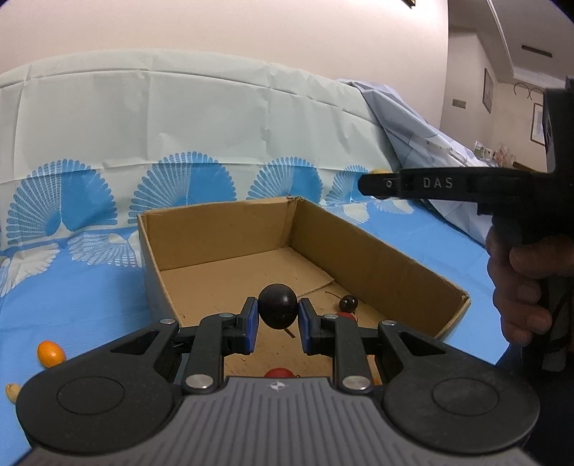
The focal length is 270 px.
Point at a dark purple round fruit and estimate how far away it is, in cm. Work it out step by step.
Pixel: (278, 306)
Edge pixels: (277, 283), (277, 329)
Apparent size = 329 − 283 = 46 px
Physical size ≈ 2.5 cm
Distance from the camera = focal length × physical size / apparent size = 270 × 2.5 / 46 = 14.7 cm
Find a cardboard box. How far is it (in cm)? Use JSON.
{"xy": [208, 256], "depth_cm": 42.8}
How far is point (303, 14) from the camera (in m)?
0.726
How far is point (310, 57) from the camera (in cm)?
82.6
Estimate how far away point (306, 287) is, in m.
0.407
